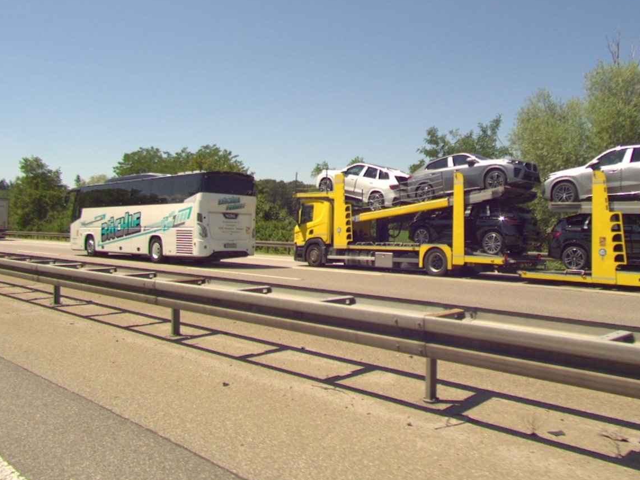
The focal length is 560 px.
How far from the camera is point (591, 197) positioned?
1677 cm

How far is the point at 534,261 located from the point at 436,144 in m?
15.1

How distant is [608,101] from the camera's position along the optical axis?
26.3 m

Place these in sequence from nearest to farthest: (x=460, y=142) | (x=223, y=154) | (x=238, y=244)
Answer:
(x=238, y=244) → (x=460, y=142) → (x=223, y=154)

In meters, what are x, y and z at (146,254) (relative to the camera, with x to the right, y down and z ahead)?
(-6.84, 0.56, 23.04)

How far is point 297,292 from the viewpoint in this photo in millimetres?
12473

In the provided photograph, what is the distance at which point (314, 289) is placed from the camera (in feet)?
44.2

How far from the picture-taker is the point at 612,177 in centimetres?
1497

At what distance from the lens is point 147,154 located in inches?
2492

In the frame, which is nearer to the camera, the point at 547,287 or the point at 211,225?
the point at 547,287

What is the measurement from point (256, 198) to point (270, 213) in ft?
2.90

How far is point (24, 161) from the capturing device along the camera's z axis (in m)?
73.2

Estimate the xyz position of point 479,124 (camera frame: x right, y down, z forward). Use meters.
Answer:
(8.34, -5.84, 28.49)

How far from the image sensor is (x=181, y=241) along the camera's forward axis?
21158 mm

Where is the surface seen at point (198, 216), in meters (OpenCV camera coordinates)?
(-4.28, -0.83, 20.30)

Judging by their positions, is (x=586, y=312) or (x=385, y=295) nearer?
(x=586, y=312)

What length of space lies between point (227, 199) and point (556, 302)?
37.2ft

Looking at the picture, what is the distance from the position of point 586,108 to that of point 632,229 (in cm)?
1790

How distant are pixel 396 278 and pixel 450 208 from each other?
109 inches

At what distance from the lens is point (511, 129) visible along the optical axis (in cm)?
3089

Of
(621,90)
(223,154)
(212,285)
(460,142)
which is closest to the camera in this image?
(212,285)

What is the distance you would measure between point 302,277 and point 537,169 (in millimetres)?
7738

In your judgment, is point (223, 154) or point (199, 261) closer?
point (199, 261)
